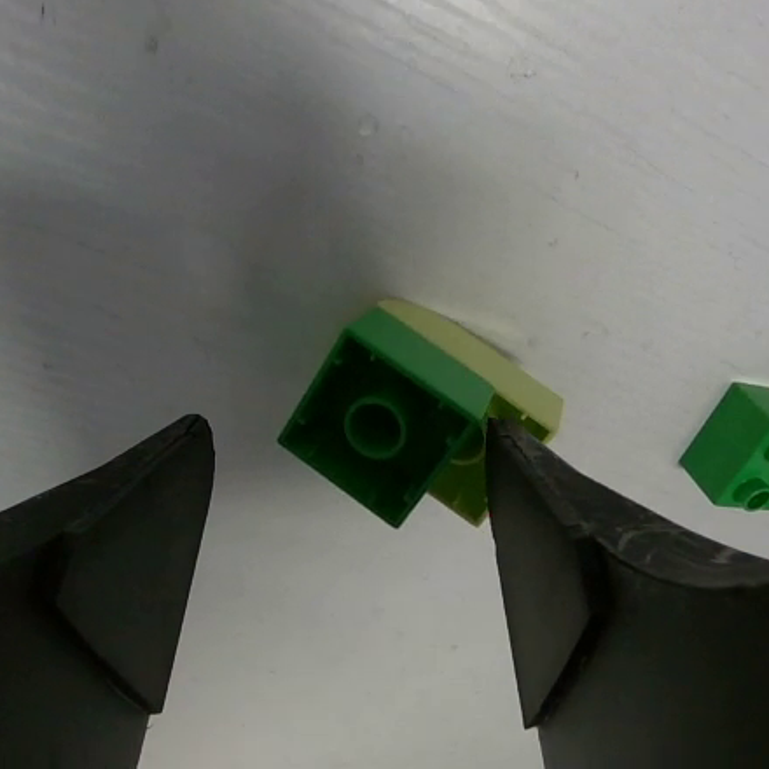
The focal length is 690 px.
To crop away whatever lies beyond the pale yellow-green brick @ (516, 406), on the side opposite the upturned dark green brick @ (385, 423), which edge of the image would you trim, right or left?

right

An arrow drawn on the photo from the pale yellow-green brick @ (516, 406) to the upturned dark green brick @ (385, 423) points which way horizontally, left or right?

left

